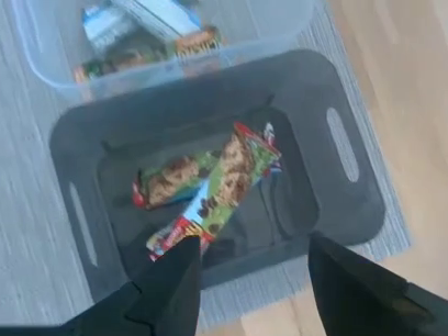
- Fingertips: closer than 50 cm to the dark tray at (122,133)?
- yes
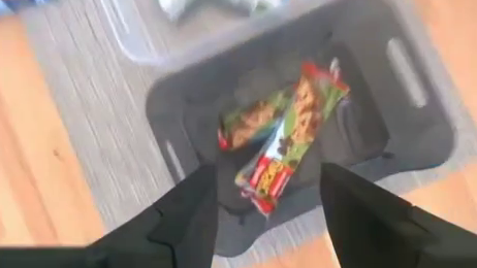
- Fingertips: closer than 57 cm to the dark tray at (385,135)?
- yes
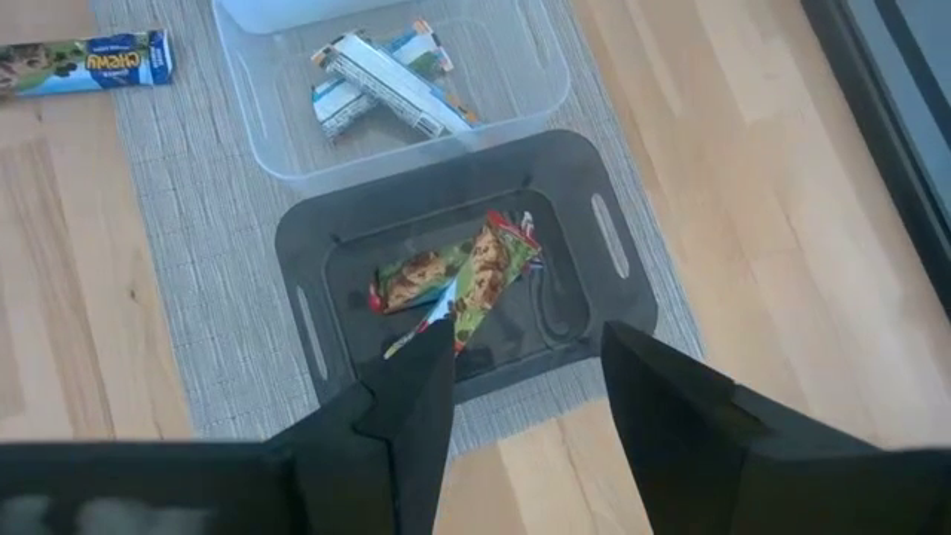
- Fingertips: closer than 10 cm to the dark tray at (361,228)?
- no
